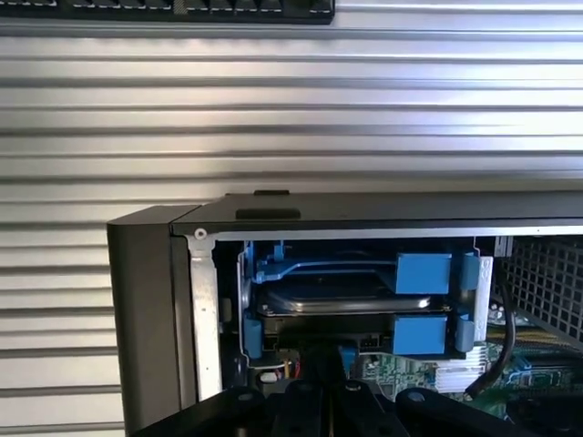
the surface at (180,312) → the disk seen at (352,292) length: 8.6 centimeters
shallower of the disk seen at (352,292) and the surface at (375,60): The disk seen at (352,292)
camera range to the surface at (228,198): 27.2 centimeters
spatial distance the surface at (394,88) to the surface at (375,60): 3.0 centimeters
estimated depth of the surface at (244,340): 17.5 centimeters
